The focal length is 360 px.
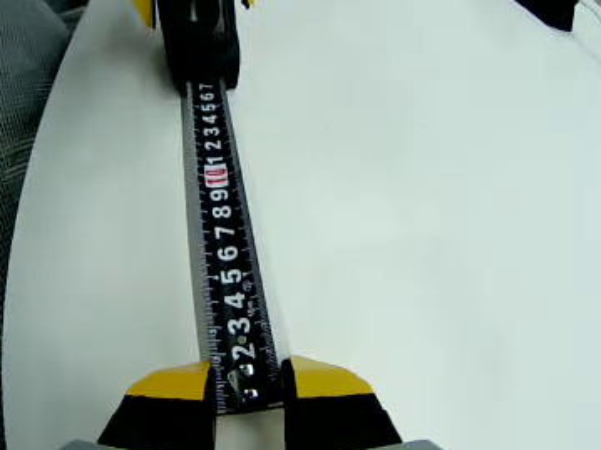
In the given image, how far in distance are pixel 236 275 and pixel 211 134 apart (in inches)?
3.09

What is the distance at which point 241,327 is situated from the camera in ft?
0.425

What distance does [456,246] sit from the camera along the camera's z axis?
16.5 centimetres

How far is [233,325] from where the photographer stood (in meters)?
0.130

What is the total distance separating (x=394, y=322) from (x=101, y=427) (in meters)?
0.127

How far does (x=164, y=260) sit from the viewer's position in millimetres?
148

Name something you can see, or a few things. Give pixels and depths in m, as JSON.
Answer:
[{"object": "case", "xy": [195, 22], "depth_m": 0.165}]

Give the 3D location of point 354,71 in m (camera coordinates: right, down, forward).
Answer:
(0.040, -0.104, 0.227)

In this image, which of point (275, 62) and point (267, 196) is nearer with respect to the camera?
point (267, 196)

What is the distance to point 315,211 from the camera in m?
0.168

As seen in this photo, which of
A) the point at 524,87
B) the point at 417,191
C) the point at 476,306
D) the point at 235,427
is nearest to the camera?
the point at 235,427

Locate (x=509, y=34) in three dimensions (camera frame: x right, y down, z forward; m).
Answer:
(0.243, -0.199, 0.304)

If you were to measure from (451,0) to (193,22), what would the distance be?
322 mm

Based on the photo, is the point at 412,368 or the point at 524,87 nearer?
the point at 412,368

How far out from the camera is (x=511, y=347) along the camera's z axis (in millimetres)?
141

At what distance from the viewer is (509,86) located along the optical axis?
245 millimetres

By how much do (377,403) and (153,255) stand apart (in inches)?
4.44

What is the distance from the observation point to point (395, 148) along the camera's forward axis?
19.3cm
